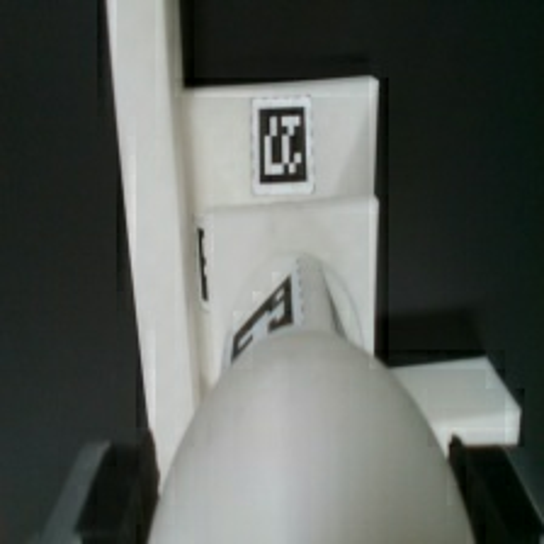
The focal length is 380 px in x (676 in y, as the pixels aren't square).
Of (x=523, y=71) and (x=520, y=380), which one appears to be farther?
(x=520, y=380)

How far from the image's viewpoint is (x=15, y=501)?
21.2 cm

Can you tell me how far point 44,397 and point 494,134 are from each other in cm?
23.7

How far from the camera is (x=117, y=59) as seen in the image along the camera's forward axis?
140 millimetres

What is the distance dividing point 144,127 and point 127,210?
0.020m

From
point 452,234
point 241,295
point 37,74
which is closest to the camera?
point 241,295

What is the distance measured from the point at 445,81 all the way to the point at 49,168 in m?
0.184

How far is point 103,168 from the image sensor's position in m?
0.179

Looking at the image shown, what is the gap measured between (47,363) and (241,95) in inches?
5.01

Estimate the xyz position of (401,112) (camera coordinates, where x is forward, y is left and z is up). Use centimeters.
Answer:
(18.0, -5.9, 4.1)

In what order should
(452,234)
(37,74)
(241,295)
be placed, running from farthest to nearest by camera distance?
(452,234) > (37,74) > (241,295)

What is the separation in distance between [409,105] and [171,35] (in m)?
0.108

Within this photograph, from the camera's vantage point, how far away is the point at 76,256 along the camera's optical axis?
0.187 meters

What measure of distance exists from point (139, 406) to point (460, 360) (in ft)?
0.565

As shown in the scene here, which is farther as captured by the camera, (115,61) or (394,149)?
(394,149)

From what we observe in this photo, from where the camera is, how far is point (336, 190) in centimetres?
16.2

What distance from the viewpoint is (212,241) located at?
119mm

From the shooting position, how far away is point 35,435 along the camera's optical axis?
0.205m

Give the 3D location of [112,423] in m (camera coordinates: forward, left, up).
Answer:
(0.206, 0.087, -0.047)

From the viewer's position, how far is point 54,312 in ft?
0.629

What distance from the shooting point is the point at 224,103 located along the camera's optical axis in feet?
0.542

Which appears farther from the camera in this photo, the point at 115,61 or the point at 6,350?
the point at 6,350

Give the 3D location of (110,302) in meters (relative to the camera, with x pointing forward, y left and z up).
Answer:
(0.192, 0.083, -0.010)
